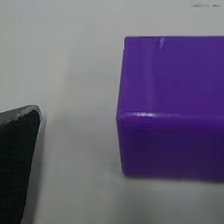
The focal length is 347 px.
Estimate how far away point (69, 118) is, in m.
0.112
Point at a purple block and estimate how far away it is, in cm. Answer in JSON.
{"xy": [183, 105], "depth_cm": 8.0}
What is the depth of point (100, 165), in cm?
10.2
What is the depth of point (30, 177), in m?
0.100
